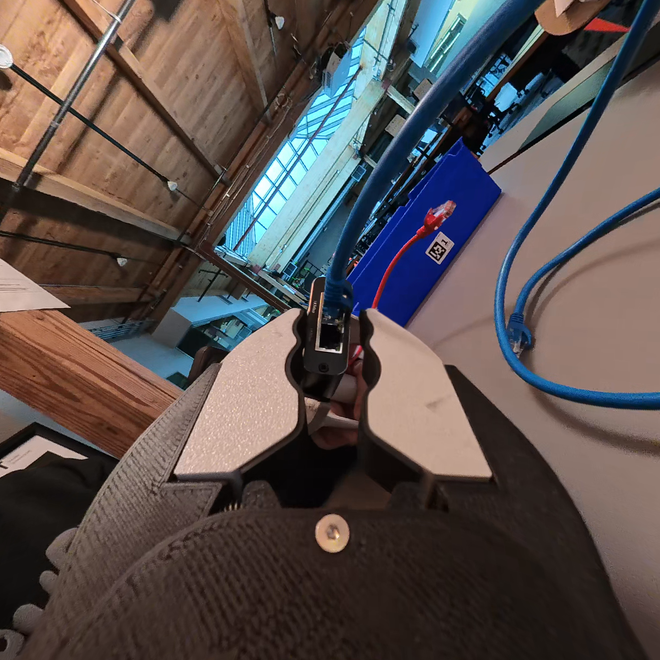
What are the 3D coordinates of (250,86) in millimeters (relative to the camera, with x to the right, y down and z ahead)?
(-1140, -3538, 4257)

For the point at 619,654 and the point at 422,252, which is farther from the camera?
the point at 422,252

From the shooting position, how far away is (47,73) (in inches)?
88.80

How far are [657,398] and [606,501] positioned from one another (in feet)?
0.145

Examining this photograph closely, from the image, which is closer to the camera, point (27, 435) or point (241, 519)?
point (241, 519)

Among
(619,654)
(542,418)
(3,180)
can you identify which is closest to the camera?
(619,654)

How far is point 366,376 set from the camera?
0.106 meters

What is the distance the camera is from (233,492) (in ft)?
0.208

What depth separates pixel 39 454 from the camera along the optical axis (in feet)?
2.089

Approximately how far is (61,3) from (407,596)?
11.845 ft

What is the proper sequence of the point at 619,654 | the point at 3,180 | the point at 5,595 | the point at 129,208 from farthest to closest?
the point at 129,208, the point at 3,180, the point at 5,595, the point at 619,654

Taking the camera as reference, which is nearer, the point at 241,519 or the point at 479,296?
the point at 241,519

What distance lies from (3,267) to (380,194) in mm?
1295

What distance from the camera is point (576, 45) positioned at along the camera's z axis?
184.1cm

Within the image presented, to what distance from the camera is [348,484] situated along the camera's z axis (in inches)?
11.57

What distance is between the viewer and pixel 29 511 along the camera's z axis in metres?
0.299

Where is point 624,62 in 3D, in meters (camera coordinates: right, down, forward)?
(0.113, -0.102, 0.110)

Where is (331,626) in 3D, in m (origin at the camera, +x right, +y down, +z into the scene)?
(0.000, 0.041, 0.040)

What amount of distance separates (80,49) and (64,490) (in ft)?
11.628

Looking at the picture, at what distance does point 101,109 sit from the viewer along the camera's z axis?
9.073 feet

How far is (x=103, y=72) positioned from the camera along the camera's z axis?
2577 millimetres

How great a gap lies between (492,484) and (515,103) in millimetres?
6078

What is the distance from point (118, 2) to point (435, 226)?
373.3cm
